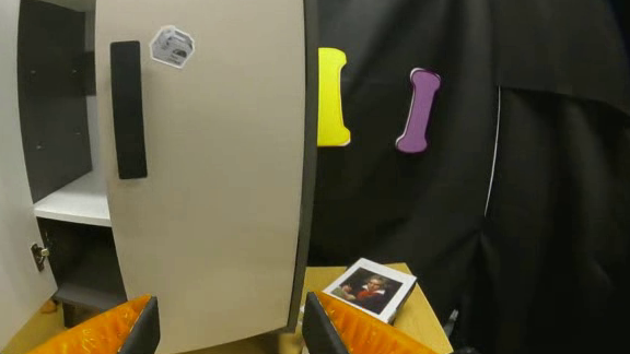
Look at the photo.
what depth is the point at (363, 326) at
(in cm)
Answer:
11.8 cm
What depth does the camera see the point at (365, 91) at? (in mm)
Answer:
998 mm
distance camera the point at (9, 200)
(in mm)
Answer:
361 mm
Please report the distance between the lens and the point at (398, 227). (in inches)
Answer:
44.6 in
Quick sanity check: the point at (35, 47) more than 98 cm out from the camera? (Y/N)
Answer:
N
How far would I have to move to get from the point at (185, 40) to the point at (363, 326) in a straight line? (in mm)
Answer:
329 mm
